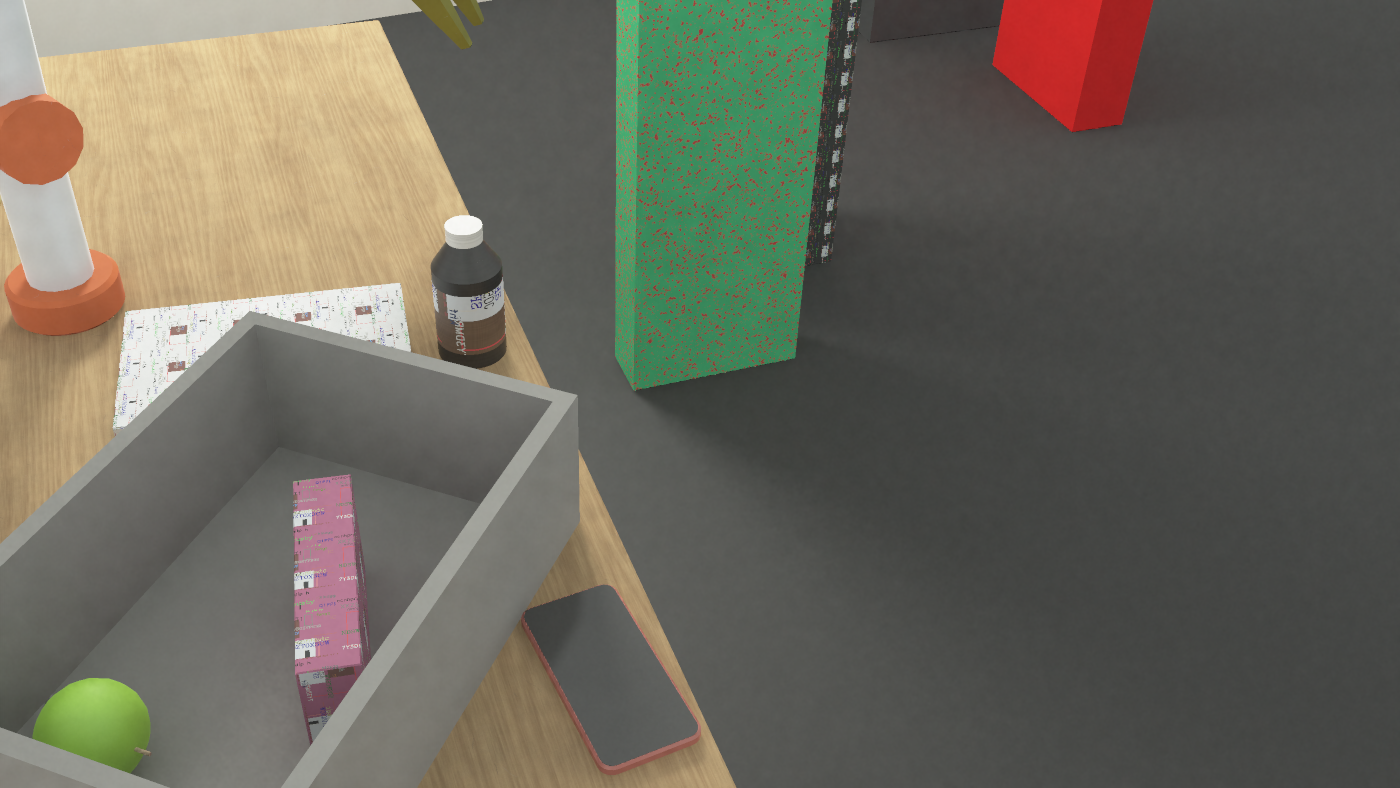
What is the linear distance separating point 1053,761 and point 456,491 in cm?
106.0

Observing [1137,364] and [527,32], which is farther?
[527,32]

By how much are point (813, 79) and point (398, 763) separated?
1499 millimetres

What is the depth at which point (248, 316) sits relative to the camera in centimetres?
101.6

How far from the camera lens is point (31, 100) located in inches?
42.18

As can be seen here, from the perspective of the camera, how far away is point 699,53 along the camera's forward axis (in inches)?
78.82

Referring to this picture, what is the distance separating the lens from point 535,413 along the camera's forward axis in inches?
38.05

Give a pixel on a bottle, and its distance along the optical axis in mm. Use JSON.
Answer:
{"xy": [468, 296], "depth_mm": 1127}

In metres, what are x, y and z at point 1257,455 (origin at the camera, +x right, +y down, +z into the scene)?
(0.912, 0.101, 2.286)

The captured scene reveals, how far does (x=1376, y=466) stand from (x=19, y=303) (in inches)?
79.29

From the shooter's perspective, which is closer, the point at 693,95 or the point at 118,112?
the point at 118,112

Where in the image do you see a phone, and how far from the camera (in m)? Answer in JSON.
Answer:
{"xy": [610, 679], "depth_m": 0.910}

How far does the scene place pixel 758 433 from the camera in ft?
7.47

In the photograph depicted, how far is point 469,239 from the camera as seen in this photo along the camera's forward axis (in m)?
1.11

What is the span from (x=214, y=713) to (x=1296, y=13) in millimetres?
3627

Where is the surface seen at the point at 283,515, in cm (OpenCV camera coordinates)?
(-30.5, 8.9, 102.3)

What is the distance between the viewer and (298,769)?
28.10 inches

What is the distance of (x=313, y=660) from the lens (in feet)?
2.64

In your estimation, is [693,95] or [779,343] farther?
[779,343]
